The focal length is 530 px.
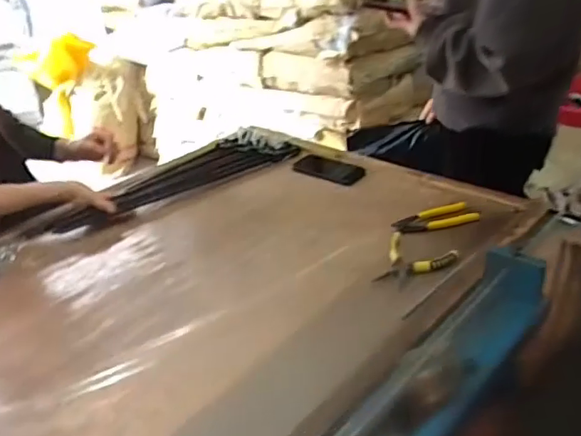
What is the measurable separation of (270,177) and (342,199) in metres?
0.19

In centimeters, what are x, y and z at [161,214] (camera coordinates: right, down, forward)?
(-27.0, -0.8, 110.4)

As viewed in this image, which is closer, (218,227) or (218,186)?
(218,227)

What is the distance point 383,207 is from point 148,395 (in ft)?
2.00

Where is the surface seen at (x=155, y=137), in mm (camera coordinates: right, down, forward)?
(-701, -420, 2730)

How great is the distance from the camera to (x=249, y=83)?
7.095ft

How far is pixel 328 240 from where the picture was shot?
3.324ft

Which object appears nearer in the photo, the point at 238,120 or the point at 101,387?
the point at 101,387

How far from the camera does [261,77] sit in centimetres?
209.1

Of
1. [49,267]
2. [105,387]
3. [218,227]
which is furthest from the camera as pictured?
[218,227]

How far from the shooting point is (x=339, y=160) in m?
1.23

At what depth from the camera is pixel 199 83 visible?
238.7 centimetres

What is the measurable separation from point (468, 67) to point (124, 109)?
6.453 ft

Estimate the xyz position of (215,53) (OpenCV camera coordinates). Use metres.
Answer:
(-0.329, -0.721, 2.299)

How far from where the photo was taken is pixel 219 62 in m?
2.29

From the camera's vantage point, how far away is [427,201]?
3.495 ft

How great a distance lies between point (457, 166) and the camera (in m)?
1.32

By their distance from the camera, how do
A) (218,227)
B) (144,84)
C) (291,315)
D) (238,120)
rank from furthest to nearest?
(144,84) → (238,120) → (218,227) → (291,315)

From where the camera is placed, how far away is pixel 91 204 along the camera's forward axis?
41.66 inches

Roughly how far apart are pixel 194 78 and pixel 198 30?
209 mm

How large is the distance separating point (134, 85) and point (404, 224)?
6.568 feet

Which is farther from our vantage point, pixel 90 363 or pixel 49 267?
pixel 49 267

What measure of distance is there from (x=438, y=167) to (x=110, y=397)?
3.203 feet
